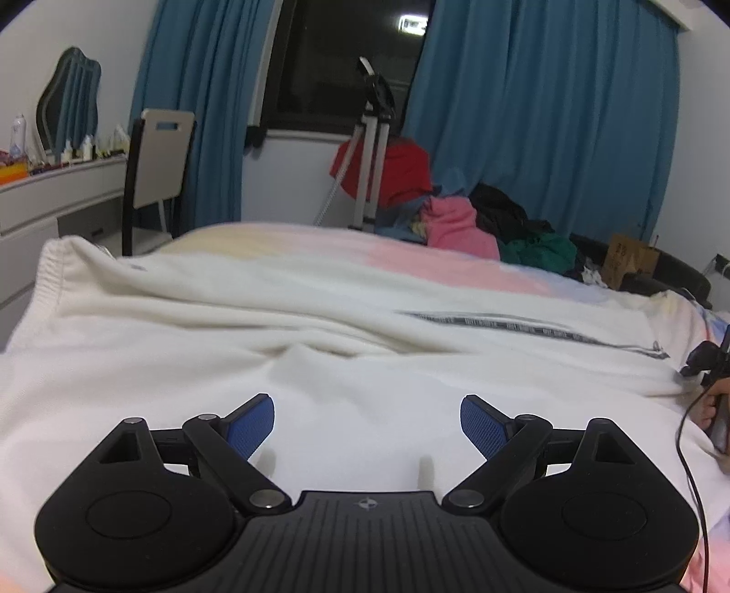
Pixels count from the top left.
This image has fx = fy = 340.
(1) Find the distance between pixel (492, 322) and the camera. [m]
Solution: Around 0.44 m.
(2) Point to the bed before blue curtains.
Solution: (548, 114)
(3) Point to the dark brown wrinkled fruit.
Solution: There isn't a dark brown wrinkled fruit in this view.
